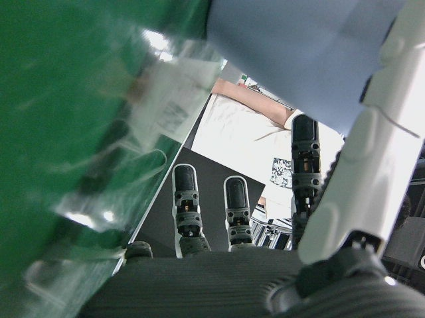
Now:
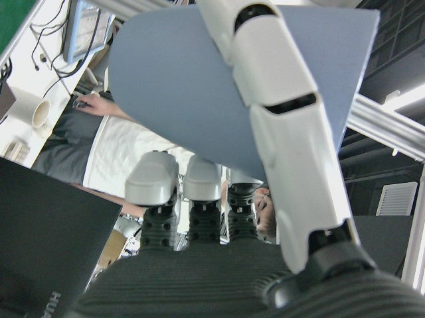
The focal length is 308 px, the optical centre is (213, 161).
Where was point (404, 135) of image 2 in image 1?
out of view
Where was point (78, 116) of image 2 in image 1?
hidden
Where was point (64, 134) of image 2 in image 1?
hidden
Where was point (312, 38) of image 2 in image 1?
out of view
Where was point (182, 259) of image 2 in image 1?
on the gripper
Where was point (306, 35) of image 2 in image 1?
out of view
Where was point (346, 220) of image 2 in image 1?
on the gripper
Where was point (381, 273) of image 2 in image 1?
on the gripper
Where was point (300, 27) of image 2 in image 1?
out of view
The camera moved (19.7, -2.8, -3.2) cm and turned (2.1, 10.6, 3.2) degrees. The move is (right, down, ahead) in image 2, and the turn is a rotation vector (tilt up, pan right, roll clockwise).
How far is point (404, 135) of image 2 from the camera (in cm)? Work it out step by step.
In image 1: out of view, so can't triangulate
Estimated depth ~ 63.0 cm
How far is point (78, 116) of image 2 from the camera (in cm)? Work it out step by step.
In image 1: hidden, so can't triangulate
Estimated depth ~ 122.6 cm
